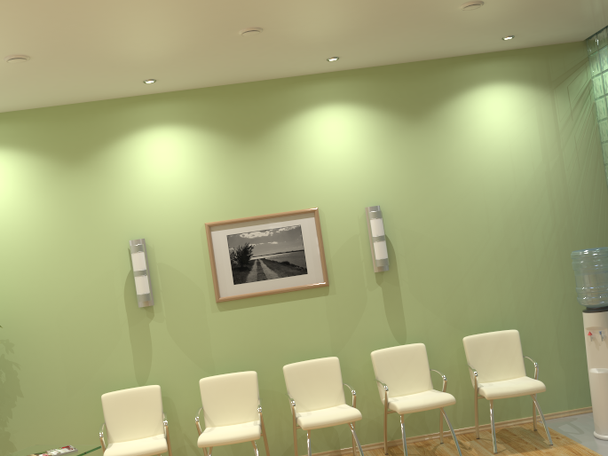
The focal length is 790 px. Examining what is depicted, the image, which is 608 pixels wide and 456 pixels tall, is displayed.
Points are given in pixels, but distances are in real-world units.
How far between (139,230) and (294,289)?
143cm

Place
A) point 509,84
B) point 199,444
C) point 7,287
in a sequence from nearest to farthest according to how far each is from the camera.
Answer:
point 199,444 → point 7,287 → point 509,84

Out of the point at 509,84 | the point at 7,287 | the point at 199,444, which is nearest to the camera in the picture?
the point at 199,444

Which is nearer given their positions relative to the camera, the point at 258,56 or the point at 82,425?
the point at 258,56

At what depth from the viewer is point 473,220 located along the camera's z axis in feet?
23.2

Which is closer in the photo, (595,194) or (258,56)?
(258,56)

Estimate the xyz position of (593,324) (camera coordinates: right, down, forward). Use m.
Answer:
(2.29, 0.76, 6.22)

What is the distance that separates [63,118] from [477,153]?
3639 millimetres

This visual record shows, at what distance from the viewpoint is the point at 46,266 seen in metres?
6.69

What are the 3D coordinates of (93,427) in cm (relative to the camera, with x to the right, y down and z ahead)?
(-179, 170, 667)

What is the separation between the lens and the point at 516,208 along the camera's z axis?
7104mm

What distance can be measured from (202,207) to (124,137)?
90 cm

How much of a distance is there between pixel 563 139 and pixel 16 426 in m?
5.42

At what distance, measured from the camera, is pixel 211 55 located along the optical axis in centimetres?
584

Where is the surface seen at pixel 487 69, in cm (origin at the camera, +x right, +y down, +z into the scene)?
(165, -143, 713)

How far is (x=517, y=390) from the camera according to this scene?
6.24 metres

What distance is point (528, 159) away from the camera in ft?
23.4

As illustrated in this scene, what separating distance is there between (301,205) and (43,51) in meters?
2.62

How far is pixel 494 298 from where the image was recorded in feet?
23.2

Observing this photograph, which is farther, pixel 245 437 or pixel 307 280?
pixel 307 280

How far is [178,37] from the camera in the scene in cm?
526

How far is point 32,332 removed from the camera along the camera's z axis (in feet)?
21.8

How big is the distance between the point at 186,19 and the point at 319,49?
4.88 ft
